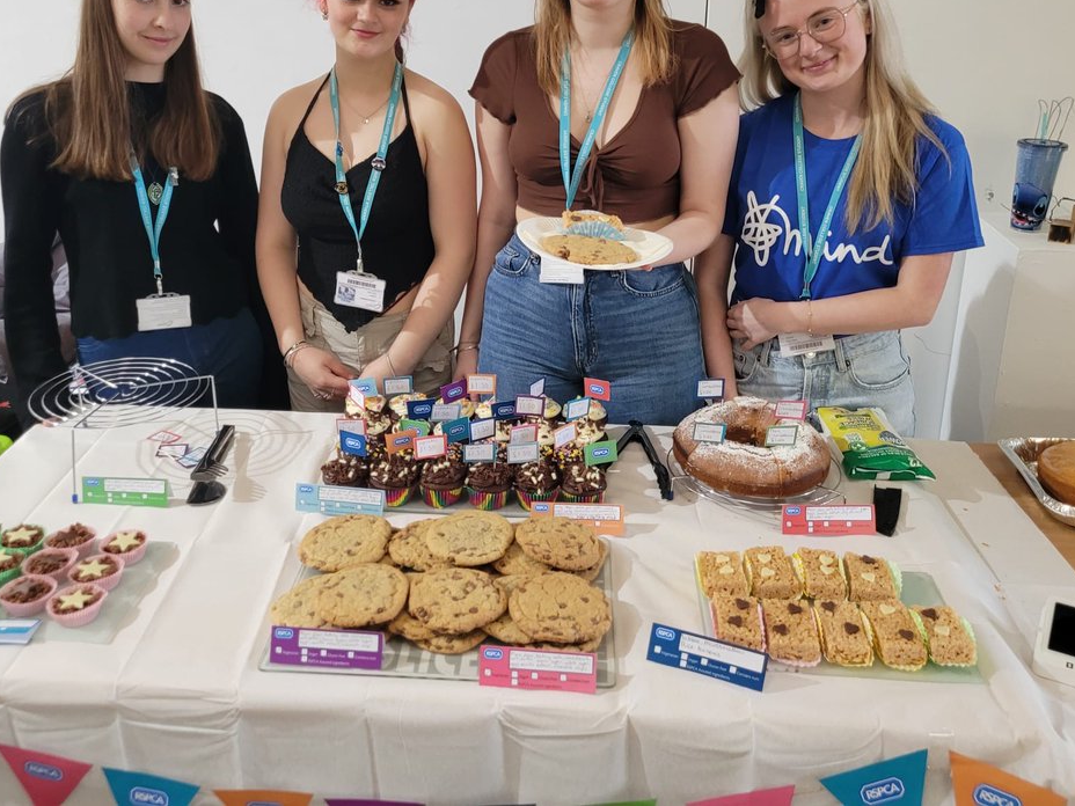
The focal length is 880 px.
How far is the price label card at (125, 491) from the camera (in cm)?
159.4
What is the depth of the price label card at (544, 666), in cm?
119.9
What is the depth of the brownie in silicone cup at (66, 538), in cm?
147.7
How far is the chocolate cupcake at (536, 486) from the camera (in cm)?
158.6
